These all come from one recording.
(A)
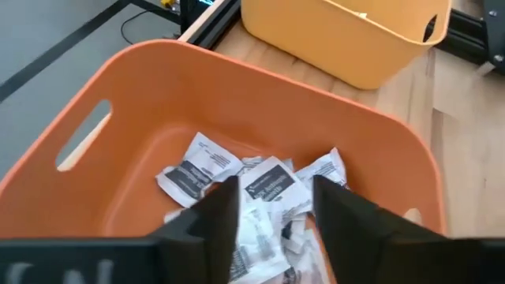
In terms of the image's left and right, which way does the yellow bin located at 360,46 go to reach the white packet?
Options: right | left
left

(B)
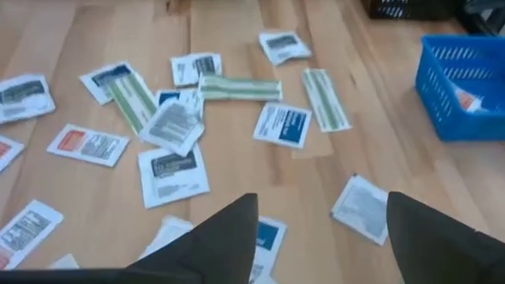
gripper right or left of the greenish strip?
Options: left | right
right

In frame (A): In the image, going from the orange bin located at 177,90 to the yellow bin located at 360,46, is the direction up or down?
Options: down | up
up

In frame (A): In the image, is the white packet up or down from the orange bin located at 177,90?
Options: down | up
down

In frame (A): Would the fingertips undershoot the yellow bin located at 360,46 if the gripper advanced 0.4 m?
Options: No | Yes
No

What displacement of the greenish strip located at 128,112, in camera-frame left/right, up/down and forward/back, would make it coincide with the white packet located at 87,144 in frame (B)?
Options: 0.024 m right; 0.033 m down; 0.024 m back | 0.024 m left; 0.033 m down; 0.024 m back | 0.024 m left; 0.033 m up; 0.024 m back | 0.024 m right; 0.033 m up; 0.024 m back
0.024 m left; 0.033 m down; 0.024 m back

